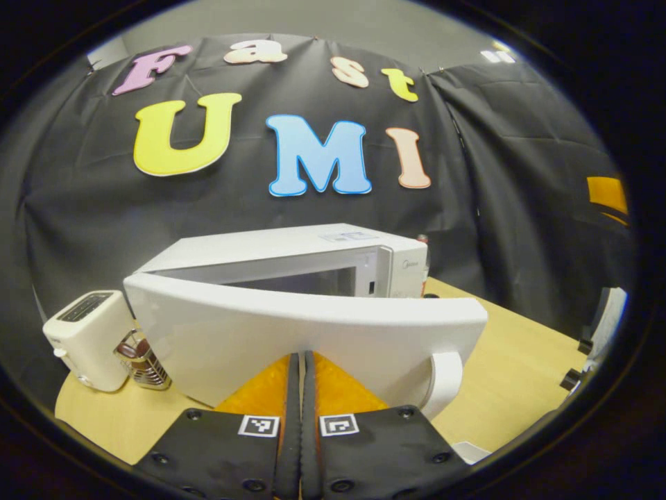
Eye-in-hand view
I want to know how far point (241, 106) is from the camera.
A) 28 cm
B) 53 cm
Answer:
B) 53 cm
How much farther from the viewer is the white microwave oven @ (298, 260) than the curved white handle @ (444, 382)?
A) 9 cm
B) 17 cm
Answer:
B) 17 cm
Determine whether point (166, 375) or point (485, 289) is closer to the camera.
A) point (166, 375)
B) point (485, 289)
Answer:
A) point (166, 375)
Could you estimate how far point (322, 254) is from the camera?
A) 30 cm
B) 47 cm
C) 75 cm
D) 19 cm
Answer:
A) 30 cm
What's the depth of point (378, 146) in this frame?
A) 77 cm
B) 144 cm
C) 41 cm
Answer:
A) 77 cm
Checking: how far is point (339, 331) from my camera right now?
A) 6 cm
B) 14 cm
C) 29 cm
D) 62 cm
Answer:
B) 14 cm
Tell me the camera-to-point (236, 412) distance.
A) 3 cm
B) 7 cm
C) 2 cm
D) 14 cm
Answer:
B) 7 cm
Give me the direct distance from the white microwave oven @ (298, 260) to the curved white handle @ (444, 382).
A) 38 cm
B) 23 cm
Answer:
B) 23 cm
